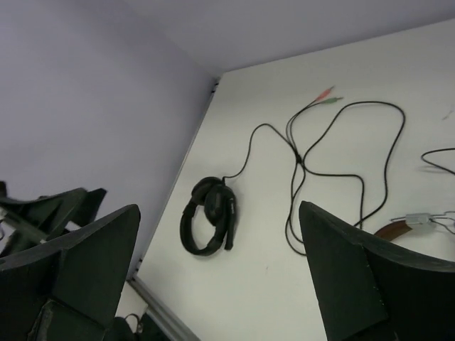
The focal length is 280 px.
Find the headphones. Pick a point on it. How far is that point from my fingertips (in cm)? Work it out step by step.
Where the fingertips would meet: at (219, 208), depth ≈ 14.9 cm
Headphones: at (210, 193), depth ≈ 62.2 cm
Ahead = object depth − fingertip depth = 62.2 − 14.9 = 47.3 cm
Right of the fingertips ≈ -3.5 cm
Down from the fingertips ≈ 2.7 cm
Total distance = √(ahead² + right² + down²) = √(47.3² + (-3.5)² + 2.7²) = 47.5 cm
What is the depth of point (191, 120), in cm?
95.5
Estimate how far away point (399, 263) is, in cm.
7.0
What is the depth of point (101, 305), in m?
0.10
